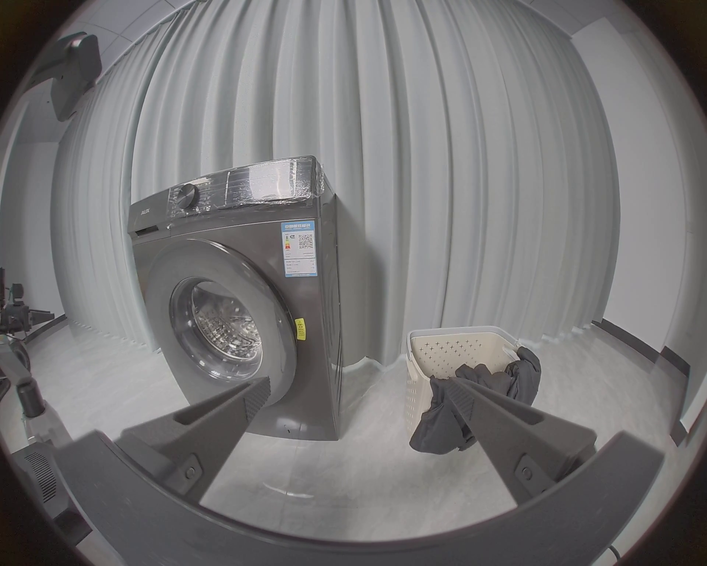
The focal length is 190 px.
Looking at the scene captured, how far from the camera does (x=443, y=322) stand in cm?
95.1

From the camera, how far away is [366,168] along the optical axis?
2.471 ft

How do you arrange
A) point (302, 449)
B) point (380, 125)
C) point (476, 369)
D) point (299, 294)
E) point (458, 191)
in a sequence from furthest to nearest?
point (458, 191) > point (380, 125) > point (302, 449) > point (476, 369) > point (299, 294)

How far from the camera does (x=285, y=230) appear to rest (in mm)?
357

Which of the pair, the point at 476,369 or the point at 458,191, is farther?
the point at 458,191

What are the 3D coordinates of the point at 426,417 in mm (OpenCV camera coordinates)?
(181, 335, 399)

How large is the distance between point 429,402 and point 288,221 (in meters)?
0.541

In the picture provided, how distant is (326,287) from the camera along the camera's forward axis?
43.6 centimetres

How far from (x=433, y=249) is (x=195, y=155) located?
50.25 inches

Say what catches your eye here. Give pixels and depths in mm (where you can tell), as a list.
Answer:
- basket (449, 350): 653 mm
- dark baseboard (633, 339)

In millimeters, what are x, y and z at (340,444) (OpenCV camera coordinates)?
(-48, 569, 553)

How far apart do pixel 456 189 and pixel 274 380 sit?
99.9cm

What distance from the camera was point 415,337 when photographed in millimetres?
639

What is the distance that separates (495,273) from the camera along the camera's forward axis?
0.839 m

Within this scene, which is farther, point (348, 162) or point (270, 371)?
point (348, 162)

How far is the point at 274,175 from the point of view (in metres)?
0.326

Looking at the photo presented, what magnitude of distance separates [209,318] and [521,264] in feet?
4.657

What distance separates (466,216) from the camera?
767 millimetres
